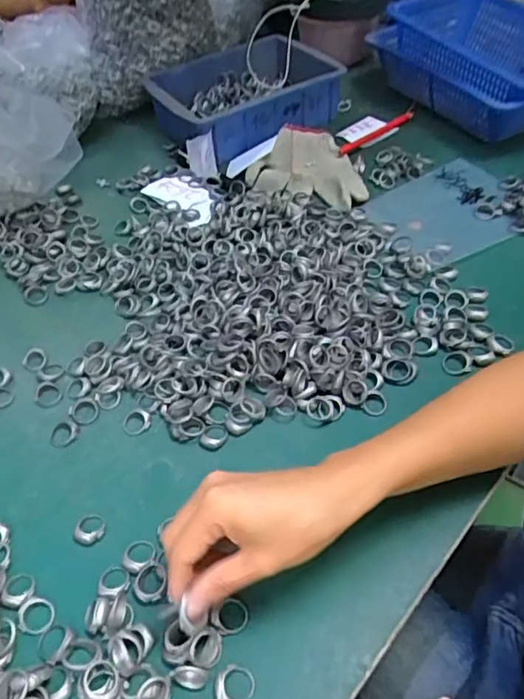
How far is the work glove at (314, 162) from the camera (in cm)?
71.0
